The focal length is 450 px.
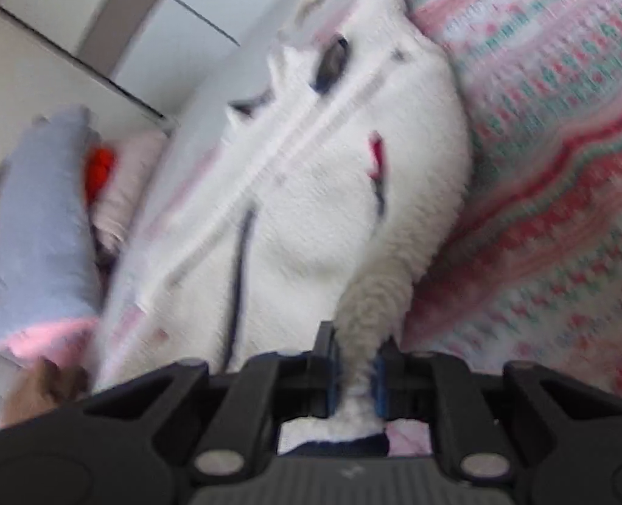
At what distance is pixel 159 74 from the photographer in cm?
248.6

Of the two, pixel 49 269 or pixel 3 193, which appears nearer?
pixel 49 269

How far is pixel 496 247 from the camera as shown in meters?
0.228

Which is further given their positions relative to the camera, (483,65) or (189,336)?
(189,336)

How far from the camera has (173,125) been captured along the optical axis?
1.801m

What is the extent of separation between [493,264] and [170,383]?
189 millimetres

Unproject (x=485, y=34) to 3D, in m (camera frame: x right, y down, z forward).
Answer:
(0.146, -0.185, 0.332)

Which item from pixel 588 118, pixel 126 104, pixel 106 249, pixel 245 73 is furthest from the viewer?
pixel 126 104

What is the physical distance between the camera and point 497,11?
33.2cm

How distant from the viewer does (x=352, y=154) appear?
373mm

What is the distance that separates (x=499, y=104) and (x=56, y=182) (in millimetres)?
1372

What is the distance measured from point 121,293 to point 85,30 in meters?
2.044

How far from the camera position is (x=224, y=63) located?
1.612m

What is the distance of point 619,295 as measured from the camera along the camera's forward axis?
0.157 m

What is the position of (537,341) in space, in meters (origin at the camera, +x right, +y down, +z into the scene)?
(0.101, 0.041, 0.183)

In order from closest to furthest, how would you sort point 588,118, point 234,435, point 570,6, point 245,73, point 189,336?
point 234,435 → point 588,118 → point 570,6 → point 189,336 → point 245,73

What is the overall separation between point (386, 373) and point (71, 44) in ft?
9.787

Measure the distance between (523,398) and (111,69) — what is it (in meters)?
2.947

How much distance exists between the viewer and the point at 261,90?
86.1cm

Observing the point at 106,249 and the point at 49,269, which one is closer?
the point at 49,269

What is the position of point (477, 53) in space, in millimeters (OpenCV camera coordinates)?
(135, -163, 328)

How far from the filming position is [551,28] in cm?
26.2

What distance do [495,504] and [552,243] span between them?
18.2cm
